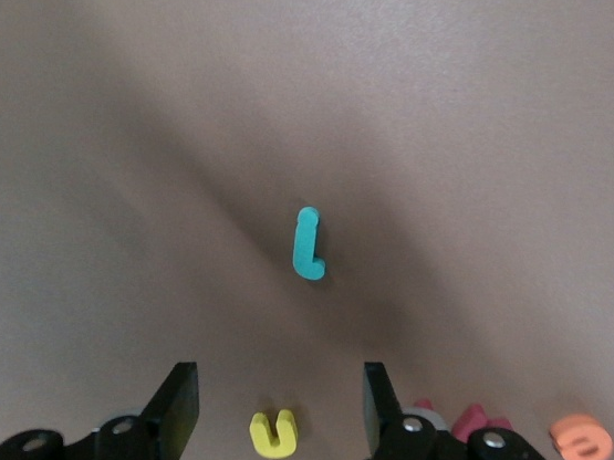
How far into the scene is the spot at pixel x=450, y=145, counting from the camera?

The distance from the camera to the spot at pixel x=450, y=145 comes out to 18.2 centimetres.

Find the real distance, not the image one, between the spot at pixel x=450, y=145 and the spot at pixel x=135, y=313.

The real-world distance between the spot at pixel x=450, y=145 and the spot at pixel x=135, y=313 is approximately 17.3 centimetres.

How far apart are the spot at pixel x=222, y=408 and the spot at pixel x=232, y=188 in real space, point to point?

Going straight from the spot at pixel x=222, y=408 to the spot at pixel x=232, y=188 covers 12.2 centimetres.

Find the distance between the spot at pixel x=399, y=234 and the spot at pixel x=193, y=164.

Taking depth into account, the spot at pixel x=399, y=234 and the spot at pixel x=193, y=164 are 9.9 centimetres apart.

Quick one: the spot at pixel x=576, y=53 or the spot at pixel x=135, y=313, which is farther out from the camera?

Given the spot at pixel x=135, y=313 and the spot at pixel x=576, y=53, the farther one from the lens is the spot at pixel x=135, y=313.

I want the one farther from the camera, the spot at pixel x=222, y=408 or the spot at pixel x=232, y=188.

In terms of distance to the camera, between the spot at pixel x=222, y=408 and the spot at pixel x=232, y=188 the larger belongs to the spot at pixel x=222, y=408.

